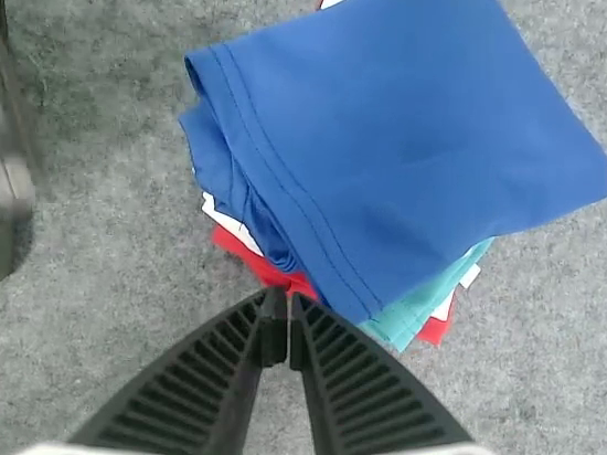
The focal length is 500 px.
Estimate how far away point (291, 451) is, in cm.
29.1
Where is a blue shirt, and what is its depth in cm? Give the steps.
Position in the image: (397, 143)
Endpoints: (228, 212), (532, 56)
Size in pixels = sqrt((532 - 228)^2 + (212 - 56)^2) = 342 px
Actual size ≈ 16.8 cm
Depth = focal length * actual size / size in pixels = 500 * 16.8 / 342 = 24.6 cm
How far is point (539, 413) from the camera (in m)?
0.34
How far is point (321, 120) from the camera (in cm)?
22.7
